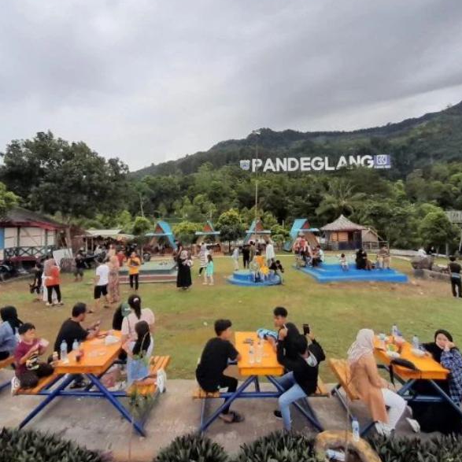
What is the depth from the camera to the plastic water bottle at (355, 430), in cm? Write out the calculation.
Opposite edges: (354, 418), (356, 440)
Actual size parallel to the image plane ≈ 20.7 cm
Size in the image = √((356 − 354)² + (440 − 418)²) = 22 px
Focal length ≈ 340 px
Depth = focal length × actual size ÷ size in the image = 340 × 20.7 ÷ 22 = 319.9 cm
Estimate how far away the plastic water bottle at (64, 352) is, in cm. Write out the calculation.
Opposite edges: (63, 341), (64, 362)
Actual size parallel to the image plane ≈ 25.0 cm
Size in the image = √((64 − 63)² + (362 − 341)²) = 21 px
Depth = focal length × actual size ÷ size in the image = 340 × 25.0 ÷ 21 = 404.8 cm
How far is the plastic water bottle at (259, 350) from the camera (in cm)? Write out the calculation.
Opposite edges: (260, 340), (258, 363)
Actual size parallel to the image plane ≈ 26.6 cm
Size in the image = √((260 − 258)² + (363 − 340)²) = 23 px
Depth = focal length × actual size ÷ size in the image = 340 × 26.6 ÷ 23 = 393.2 cm
